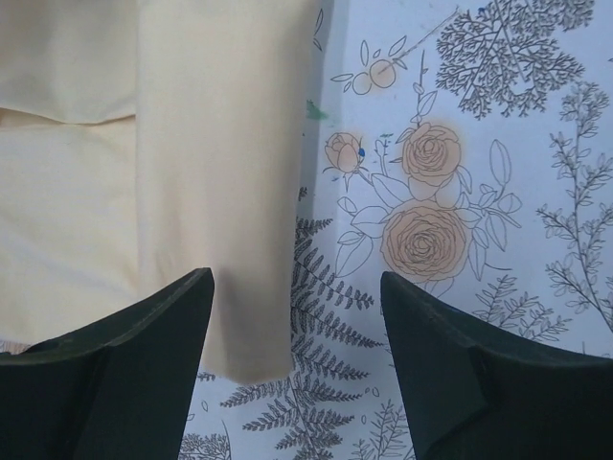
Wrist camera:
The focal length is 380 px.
* **sideways offset of the hem near (239, 355) from fingertips:** left: 1 in
* **the hem near (239, 355) camera range:** 7 in
